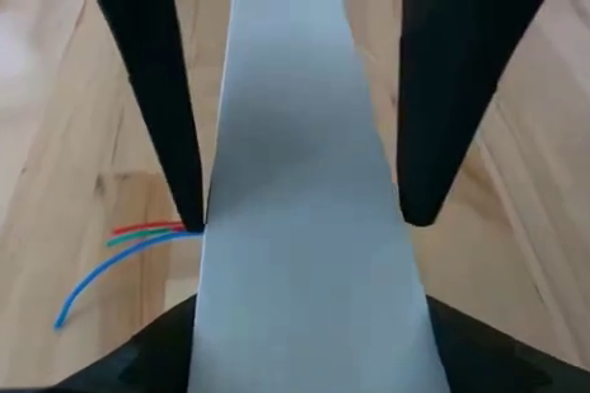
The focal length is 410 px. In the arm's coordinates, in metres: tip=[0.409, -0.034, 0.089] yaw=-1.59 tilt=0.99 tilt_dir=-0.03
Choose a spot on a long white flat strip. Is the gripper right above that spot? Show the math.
Long white flat strip: pixel (300, 255)
Going straight down, the gripper lands at: (311, 304)
Gap right in the picture ≈ -0.004 m
Gap up in the picture ≈ 0.003 m
Picture right, in the arm's axes = (cos(yaw), sin(yaw)) = (cos(-1.59), sin(-1.59)) = (-0.019, -1.000)
Picture up, in the arm's axes = (-sin(yaw), cos(yaw)) = (1.000, -0.019)
Move = gap right × picture right + gap up × picture up = -0.004 × (-0.019, -1.000) + 0.003 × (1.000, -0.019) = (0.003, 0.004) m
Goal = tip + move = (0.409, -0.034) + (0.003, 0.004) = (0.412, -0.030) m
Length of the move = √(0.003² + 0.004²) = 0.005 m
Lined up (within 0.02 m)? 0.005 < 0.02, so yes
